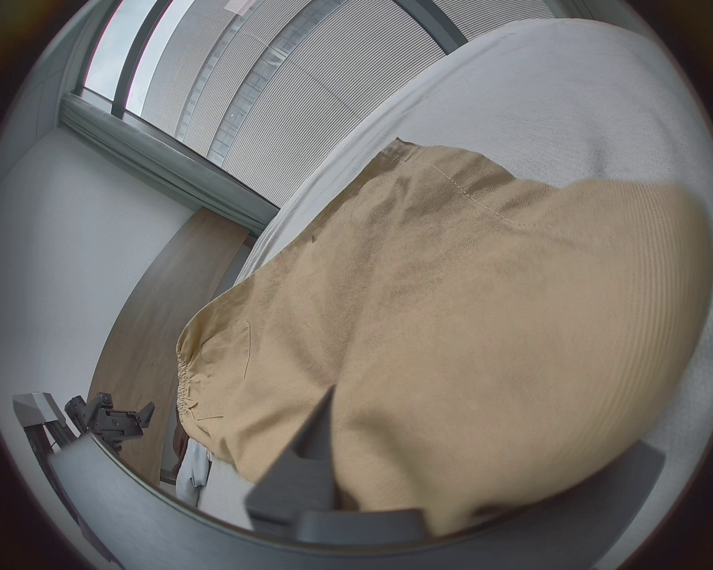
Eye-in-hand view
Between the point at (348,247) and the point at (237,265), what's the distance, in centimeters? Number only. 122
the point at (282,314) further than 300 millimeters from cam Nope
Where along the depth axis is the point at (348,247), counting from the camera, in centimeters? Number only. 15
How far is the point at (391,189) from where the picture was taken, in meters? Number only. 0.15
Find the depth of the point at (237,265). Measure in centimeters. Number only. 111
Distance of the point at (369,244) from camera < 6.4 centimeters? Nope
